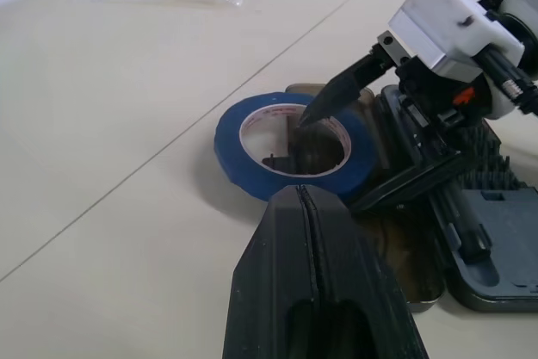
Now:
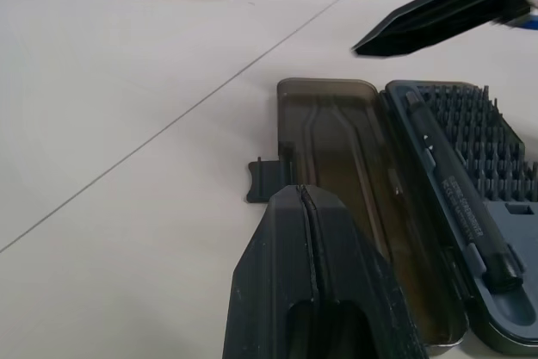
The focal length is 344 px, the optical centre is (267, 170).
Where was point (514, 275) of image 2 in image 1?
[483, 247]
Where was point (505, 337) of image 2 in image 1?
[474, 296]
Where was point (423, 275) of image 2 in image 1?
[411, 250]
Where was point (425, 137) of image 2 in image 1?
[415, 135]
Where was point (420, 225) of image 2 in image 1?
[409, 210]
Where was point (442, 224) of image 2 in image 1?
[427, 208]
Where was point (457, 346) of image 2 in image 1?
[436, 304]
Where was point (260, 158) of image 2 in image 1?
[272, 155]
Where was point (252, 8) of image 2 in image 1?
[259, 16]
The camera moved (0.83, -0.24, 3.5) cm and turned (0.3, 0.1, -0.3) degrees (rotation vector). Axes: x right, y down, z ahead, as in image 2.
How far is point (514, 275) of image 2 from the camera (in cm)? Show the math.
Match in image 1: (483, 247)
Lens distortion: small
Corrected for the turn = (483, 247) rotated by (-0.3, -0.1, 0.3) degrees = (482, 250)
Disparity in x = 482 - 514 = -32 px
Pixels from centre = 482 - 267 = 215 px
Depth = (focal length * move right - pixels from centre * move ahead) / disparity = (344 * 0.83 - 215 * 3.5) / (-32) = (285.52 - 752.5) / (-32) = -466.98 / (-32) = 14.6 cm
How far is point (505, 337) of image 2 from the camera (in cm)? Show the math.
Match in image 1: (474, 296)
Lens distortion: small
Corrected for the turn = (474, 296) rotated by (-0.3, -0.1, 0.3) degrees = (473, 299)
Disparity in y = 299 - 337 = -38 px
Pixels from centre = 299 - 170 = 129 px
Depth = (focal length * move down - pixels from centre * move ahead) / disparity = (344 * (-0.24) - 129 * 3.5) / (-38) = (-82.56 - 451.5) / (-38) = -534.06 / (-38) = 14.1 cm
